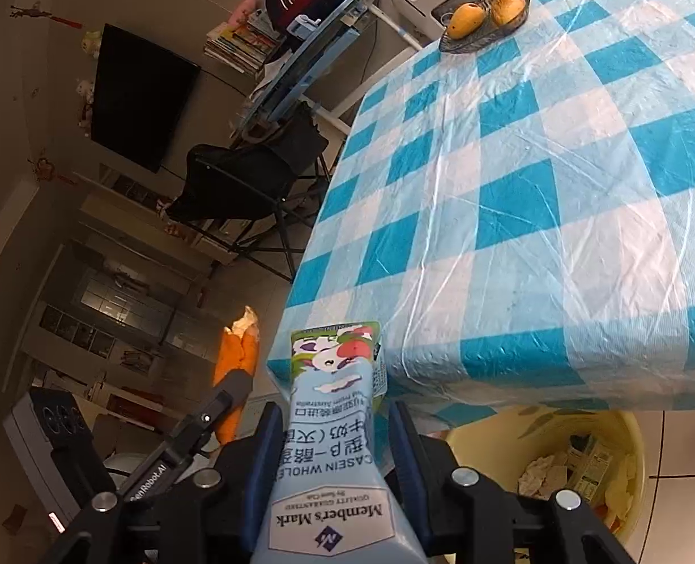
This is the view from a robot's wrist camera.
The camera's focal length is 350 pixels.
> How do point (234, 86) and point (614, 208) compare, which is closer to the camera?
point (614, 208)
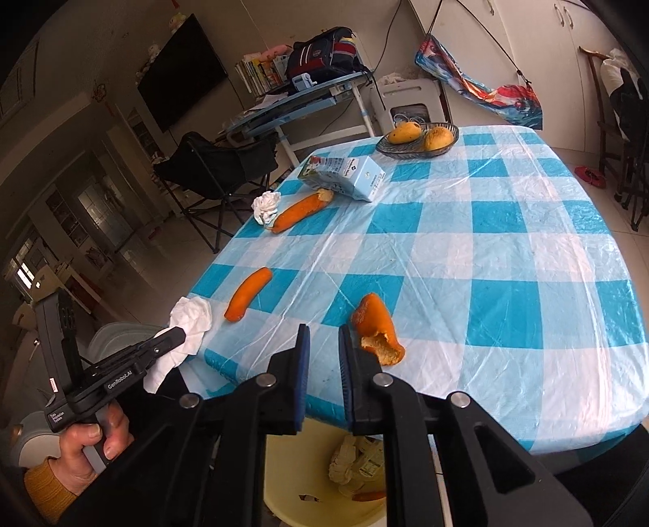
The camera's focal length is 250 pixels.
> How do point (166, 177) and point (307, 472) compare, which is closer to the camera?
point (307, 472)
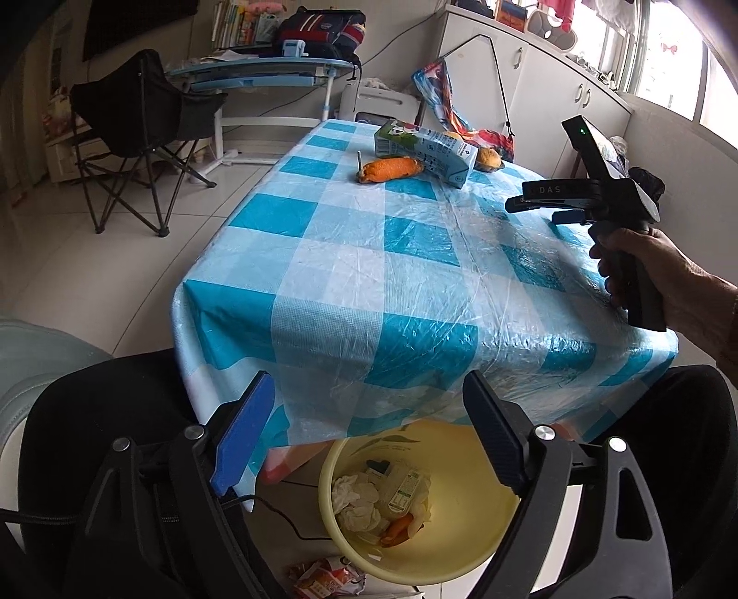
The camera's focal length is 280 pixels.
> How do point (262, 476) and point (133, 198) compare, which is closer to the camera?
point (262, 476)
